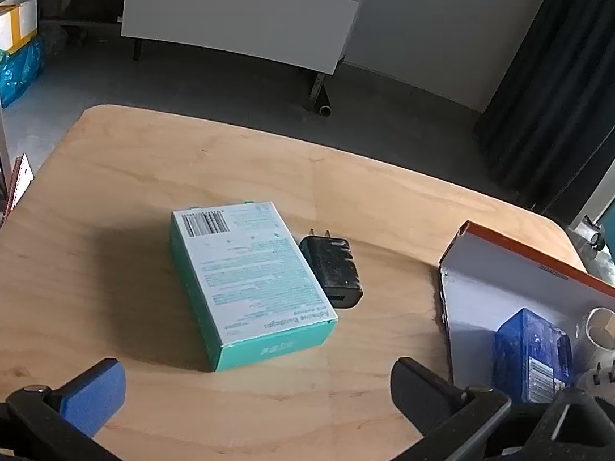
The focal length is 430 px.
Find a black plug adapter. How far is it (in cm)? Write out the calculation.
Pixel: (331, 270)
Edge pixels: (318, 235), (357, 303)
Span in the image = √((357 - 318)² + (303 - 235)²) = 78 px
True span ≈ 5.2 cm
Distance from the camera = focal length × true span / span in the image = 430 × 5.2 / 78 = 28.7 cm
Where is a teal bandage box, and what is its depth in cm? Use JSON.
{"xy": [250, 283], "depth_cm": 22.9}
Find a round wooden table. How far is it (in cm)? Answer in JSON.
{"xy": [160, 174], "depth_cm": 32.0}
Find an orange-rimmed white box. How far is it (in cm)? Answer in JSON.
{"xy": [545, 269], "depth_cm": 30.0}
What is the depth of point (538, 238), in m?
0.410
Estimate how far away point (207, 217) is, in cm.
25.4
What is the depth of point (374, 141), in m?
1.222
